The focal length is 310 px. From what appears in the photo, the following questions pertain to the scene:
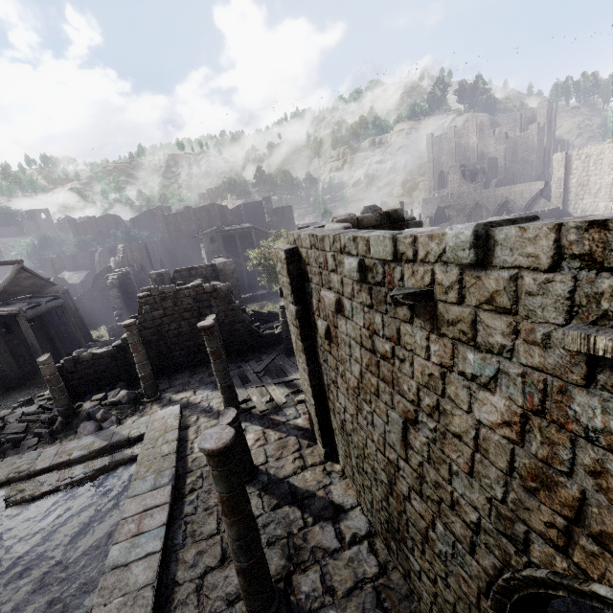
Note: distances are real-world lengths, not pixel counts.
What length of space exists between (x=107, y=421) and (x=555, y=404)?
50.7ft

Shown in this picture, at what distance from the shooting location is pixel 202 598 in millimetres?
6348

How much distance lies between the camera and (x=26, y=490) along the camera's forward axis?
1070cm

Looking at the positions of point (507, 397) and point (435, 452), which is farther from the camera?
point (435, 452)

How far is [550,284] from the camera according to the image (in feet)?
7.42

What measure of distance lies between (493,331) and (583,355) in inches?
28.5

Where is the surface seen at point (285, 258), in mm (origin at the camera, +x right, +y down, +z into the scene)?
(-510, -1198, 7590)

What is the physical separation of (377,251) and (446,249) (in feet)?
4.43

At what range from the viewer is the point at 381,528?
6.74m

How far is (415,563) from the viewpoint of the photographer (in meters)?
5.53

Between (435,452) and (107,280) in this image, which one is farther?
(107,280)

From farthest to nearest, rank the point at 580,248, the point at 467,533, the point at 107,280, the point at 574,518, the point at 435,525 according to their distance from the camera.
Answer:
the point at 107,280 > the point at 435,525 > the point at 467,533 > the point at 574,518 > the point at 580,248

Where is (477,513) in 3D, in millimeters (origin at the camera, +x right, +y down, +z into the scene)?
(2013, 2442, 3609)

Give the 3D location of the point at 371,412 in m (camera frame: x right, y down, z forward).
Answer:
(1.24, 2.02, 5.86)

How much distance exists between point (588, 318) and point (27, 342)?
31123 millimetres

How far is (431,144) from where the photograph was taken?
67.1 m

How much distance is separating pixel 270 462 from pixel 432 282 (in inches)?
334

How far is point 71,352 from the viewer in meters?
27.5

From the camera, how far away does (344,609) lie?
5.86 metres

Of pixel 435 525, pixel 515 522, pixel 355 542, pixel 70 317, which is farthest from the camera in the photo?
pixel 70 317

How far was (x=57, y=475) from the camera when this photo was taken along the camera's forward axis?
36.5 feet

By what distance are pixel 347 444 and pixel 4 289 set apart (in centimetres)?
2767

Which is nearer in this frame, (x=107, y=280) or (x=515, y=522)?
(x=515, y=522)
